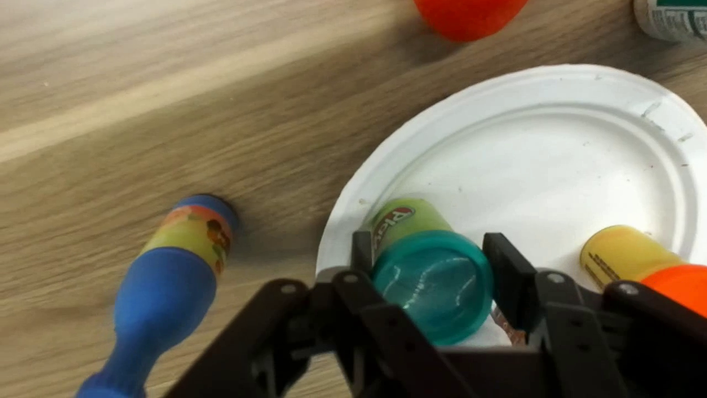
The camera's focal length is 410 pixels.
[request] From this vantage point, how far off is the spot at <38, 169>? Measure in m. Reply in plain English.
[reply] From the lens, the spot at <38, 169> is about 0.188 m away.
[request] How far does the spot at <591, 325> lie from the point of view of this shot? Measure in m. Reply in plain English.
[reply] Along the camera's viewing axis, the spot at <591, 325> is 0.095 m out.
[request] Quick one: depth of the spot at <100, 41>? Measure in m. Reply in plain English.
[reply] The depth of the spot at <100, 41> is 0.169 m.
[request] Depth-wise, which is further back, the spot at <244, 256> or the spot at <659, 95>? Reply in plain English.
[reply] Between the spot at <244, 256> and the spot at <659, 95>, the object deeper in the scene is the spot at <244, 256>.
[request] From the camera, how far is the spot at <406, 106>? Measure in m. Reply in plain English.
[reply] Looking through the camera, the spot at <406, 106> is about 0.192 m away.
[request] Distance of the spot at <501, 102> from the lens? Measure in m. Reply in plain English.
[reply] The camera sees the spot at <501, 102> at a depth of 0.172 m.
